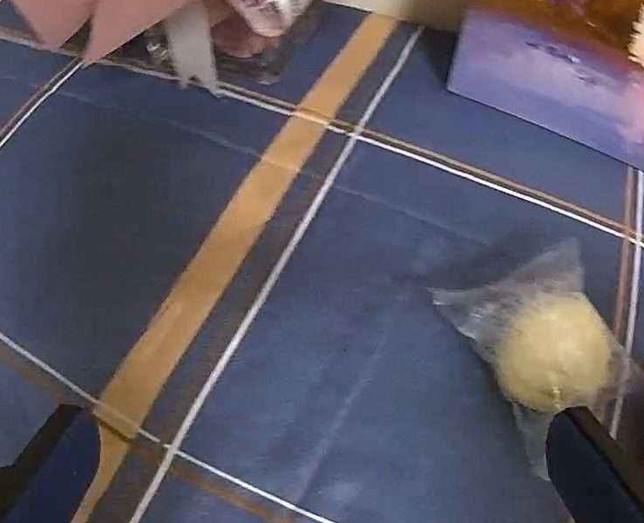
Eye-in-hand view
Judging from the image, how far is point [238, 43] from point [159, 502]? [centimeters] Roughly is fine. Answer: Just about 30 cm.
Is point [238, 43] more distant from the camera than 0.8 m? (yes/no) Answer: No.
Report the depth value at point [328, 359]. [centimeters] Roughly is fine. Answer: It's 26 cm away.
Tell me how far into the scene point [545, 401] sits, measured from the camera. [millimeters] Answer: Roughly 223 mm.
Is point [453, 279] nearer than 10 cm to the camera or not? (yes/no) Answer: No.
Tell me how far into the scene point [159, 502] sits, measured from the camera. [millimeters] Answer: Somewhere near 215 mm.
